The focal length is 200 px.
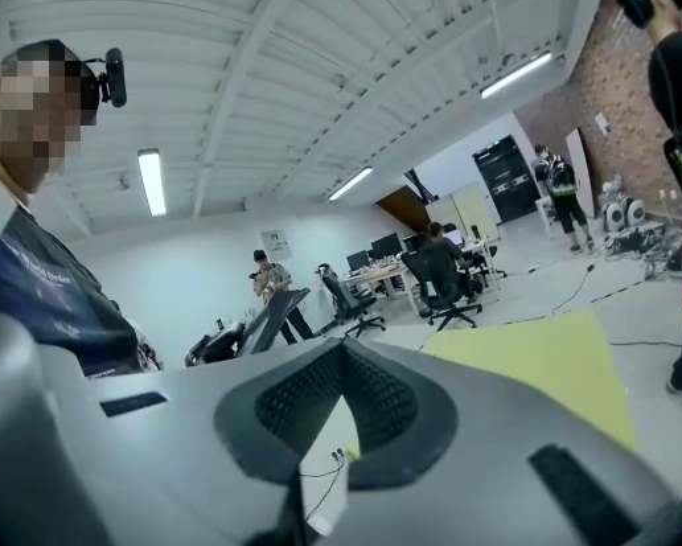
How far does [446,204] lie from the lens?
219.89 inches

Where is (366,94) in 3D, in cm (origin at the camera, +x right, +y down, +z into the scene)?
(31.8, -211.9, 181.9)

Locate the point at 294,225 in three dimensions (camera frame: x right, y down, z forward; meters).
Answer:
(-1.000, -0.998, 4.072)

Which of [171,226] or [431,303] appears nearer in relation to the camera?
[431,303]

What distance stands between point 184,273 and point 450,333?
3455 millimetres

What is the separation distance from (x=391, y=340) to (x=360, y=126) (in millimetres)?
3125

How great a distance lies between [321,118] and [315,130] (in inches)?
9.46

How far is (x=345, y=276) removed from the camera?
4598mm

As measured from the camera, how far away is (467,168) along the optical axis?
6.401 meters

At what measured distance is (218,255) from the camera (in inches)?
119.81

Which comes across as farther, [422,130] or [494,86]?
[422,130]

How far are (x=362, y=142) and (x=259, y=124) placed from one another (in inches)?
74.30

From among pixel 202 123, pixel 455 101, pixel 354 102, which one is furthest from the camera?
pixel 455 101

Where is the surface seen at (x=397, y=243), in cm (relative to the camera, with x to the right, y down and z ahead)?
(105.0, -53.0, 360.9)

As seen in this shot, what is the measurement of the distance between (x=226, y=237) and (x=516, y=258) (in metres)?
5.219

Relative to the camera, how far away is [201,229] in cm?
293.4

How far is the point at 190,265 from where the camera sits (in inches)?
107.89

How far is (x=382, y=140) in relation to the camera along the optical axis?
3.157m

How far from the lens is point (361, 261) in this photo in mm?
4374

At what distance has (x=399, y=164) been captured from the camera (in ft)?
12.939

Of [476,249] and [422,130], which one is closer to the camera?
[476,249]

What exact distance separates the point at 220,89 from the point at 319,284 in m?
3.552

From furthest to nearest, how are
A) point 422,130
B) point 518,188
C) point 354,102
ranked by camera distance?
1. point 518,188
2. point 422,130
3. point 354,102
